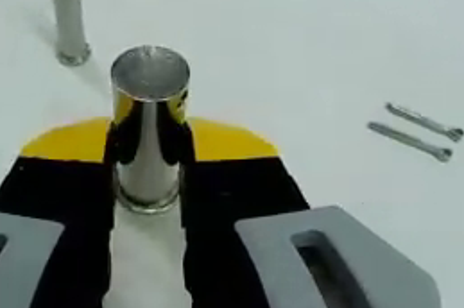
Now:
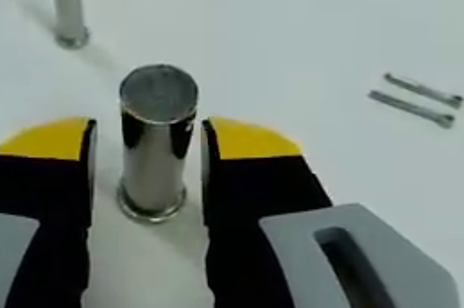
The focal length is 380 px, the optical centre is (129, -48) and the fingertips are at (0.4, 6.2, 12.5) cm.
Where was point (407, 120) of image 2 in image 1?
[406, 153]
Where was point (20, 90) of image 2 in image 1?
[20, 107]
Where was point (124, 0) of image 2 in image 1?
[129, 11]
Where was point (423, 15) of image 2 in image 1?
[431, 38]
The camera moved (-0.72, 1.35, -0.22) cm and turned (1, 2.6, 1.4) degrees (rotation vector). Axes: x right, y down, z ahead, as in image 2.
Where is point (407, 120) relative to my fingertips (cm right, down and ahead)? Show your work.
Same point in image 1: (406, 153)
Lens distortion: too large to triangulate
Estimated depth: about 13.4 cm
Right of the camera: about 13.5 cm
Down from the camera: about 8.2 cm
Offset = (right, down, depth) - fingertips = (13.5, 8.2, 13.4) - (0.4, 6.2, 12.5) = (13.1, 2.0, 0.9) cm
Between the fingers? no
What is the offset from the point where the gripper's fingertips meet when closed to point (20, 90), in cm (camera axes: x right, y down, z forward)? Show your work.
Same point in image 1: (20, 107)
Lens distortion: too large to triangulate
Estimated depth: about 16.5 cm
Right of the camera: about -5.1 cm
Down from the camera: about 6.5 cm
Offset = (right, down, depth) - fingertips = (-5.1, 6.5, 16.5) - (0.4, 6.2, 12.5) = (-5.5, 0.3, 4.0) cm
Between the fingers? no
